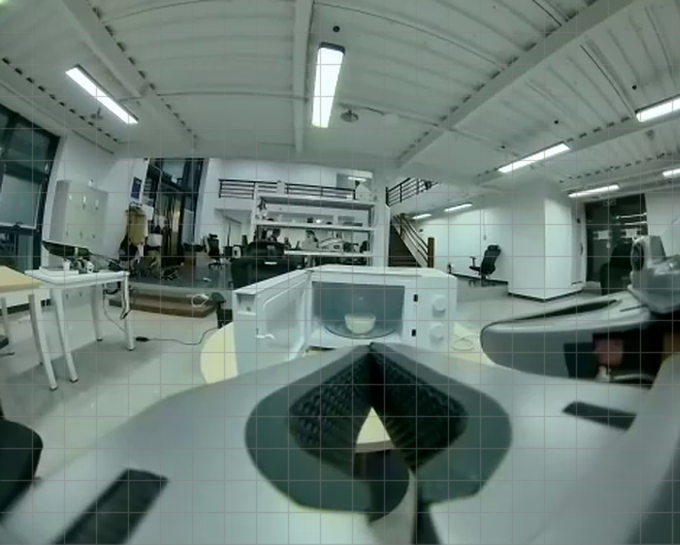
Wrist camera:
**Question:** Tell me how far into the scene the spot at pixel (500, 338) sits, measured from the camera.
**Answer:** ~117 mm

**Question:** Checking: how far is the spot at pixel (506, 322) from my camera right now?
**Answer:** ~122 mm

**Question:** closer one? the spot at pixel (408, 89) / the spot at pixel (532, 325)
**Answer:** The spot at pixel (532, 325)

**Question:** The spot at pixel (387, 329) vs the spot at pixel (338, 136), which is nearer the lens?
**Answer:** The spot at pixel (387, 329)

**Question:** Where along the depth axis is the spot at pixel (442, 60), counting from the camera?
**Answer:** ~1337 mm

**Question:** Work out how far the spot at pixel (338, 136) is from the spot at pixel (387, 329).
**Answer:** ~3325 mm

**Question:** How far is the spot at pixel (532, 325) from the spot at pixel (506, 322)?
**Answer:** ~23 mm

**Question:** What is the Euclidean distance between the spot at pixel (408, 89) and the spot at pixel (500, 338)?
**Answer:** ~2786 mm

